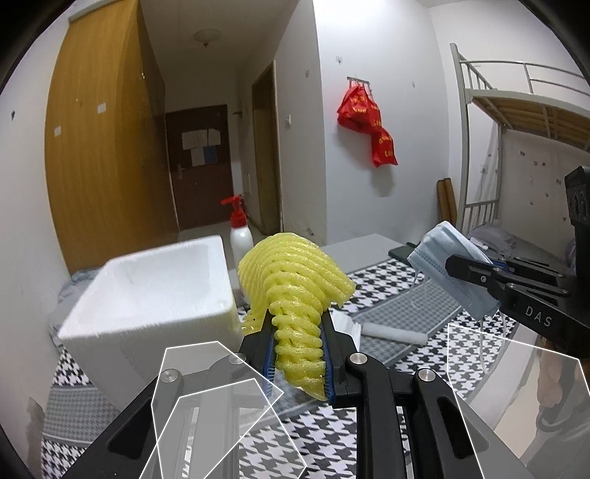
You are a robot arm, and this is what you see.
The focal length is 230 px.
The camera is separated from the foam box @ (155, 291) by 0.9 feet.
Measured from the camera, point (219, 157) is 11.0 feet away.
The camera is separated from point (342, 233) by 5.3 feet.
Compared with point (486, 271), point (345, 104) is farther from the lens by 3.4 feet.
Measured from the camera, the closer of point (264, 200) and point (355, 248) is point (355, 248).
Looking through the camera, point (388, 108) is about 4.5 feet away.
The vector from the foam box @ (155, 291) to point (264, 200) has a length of 8.9 feet.
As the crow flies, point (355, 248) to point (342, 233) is 3.2 feet.
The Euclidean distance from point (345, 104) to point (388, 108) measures 1.6 feet.
